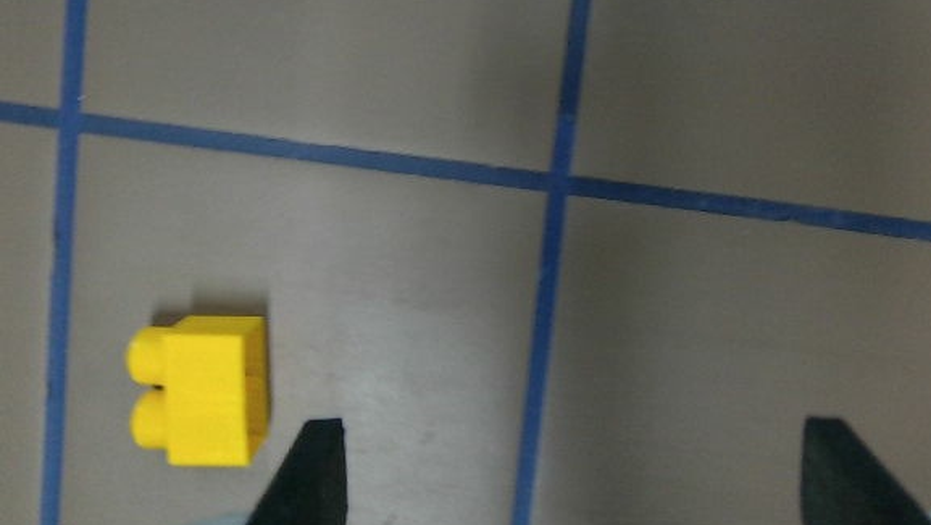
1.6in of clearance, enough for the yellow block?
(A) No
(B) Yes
(A)

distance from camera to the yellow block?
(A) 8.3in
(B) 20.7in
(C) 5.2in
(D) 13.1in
(D)

